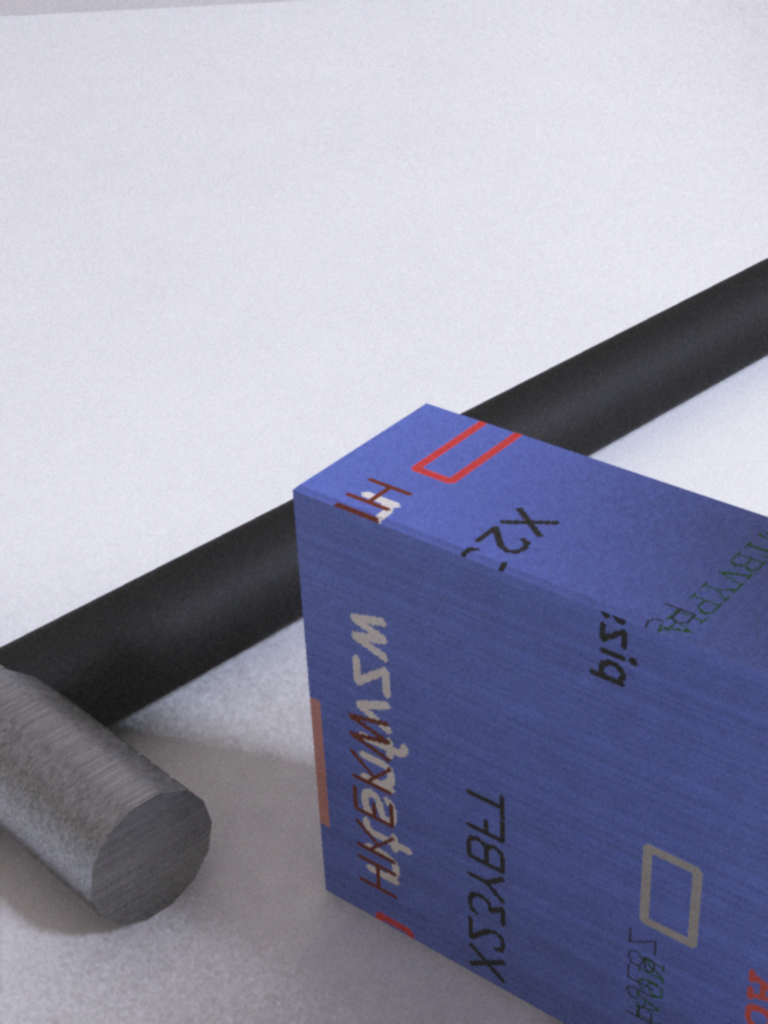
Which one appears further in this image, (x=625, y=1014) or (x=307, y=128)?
(x=307, y=128)

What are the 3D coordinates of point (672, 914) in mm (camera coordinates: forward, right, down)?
(247, 43, 60)

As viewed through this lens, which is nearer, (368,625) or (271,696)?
(368,625)

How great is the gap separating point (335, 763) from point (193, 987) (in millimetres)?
46

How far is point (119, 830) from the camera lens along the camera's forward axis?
288mm

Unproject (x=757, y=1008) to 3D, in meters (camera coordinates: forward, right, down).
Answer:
(0.244, 0.055, 0.073)

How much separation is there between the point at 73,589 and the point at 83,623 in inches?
2.28

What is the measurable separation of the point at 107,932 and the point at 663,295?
0.299 m

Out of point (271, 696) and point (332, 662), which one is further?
point (271, 696)

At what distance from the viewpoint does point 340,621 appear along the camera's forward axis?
0.267 metres

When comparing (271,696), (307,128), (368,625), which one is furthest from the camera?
(307,128)

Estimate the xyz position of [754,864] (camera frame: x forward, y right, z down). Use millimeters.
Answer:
(232, 52, 49)

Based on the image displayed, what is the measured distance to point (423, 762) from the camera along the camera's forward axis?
0.270m

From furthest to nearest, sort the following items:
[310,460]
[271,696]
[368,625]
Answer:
[310,460] → [271,696] → [368,625]

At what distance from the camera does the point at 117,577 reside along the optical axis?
0.398 m

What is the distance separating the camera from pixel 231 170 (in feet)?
2.084

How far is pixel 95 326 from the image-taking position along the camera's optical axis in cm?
52.0

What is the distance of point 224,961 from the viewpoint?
0.293m

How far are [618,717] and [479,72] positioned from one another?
53.9cm

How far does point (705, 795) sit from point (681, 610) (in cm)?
2.7

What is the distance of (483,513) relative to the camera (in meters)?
0.250

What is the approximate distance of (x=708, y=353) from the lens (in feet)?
1.466

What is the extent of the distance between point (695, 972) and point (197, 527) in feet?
0.662
